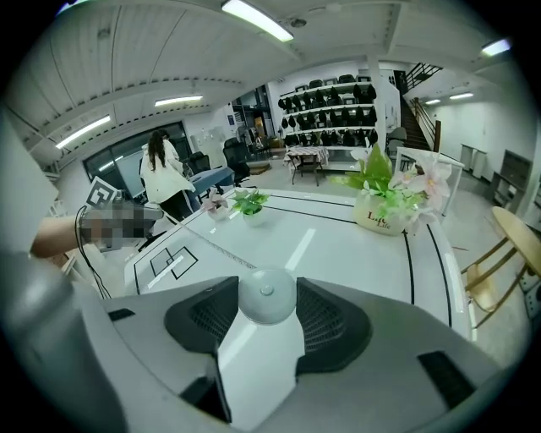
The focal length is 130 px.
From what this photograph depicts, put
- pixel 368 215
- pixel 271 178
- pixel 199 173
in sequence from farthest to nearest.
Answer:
pixel 271 178, pixel 199 173, pixel 368 215

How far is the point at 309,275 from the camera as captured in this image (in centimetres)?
19.6

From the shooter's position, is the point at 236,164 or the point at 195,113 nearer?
the point at 236,164

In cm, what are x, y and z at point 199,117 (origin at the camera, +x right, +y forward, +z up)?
(-259.0, 369.0, 360.6)

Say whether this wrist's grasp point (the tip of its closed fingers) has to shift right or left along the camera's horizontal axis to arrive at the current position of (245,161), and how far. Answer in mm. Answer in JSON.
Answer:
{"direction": "left", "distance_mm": 434}

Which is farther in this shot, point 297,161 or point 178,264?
point 297,161

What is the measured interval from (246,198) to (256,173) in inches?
149.59

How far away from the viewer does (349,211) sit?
304mm

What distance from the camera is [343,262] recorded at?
19.8 cm

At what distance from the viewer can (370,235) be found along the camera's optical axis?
22.5 cm

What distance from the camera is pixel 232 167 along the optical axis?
2315 mm

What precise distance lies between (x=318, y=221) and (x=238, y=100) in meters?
6.613

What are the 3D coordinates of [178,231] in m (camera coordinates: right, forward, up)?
(-0.333, 0.411, -0.062)

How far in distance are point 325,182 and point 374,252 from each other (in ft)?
8.423

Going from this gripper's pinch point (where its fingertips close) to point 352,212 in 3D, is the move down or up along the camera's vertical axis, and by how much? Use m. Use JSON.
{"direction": "up", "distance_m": 0.057}

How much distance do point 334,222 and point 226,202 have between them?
312 mm

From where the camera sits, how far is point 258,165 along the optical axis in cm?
423.0

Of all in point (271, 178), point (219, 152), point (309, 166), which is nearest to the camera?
point (309, 166)

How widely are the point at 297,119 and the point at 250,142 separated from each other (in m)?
3.211

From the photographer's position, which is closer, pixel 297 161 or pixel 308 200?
pixel 308 200

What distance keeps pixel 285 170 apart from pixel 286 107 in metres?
1.701

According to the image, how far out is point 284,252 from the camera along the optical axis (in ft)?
0.818

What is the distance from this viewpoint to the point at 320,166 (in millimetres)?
2514

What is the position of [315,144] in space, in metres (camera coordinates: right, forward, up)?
(1.070, 2.611, 1.610)

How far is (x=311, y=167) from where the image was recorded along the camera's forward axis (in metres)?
2.511

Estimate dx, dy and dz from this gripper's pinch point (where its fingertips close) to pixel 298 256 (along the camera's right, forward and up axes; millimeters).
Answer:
(64, 127, -28)

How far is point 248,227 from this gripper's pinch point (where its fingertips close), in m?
0.246
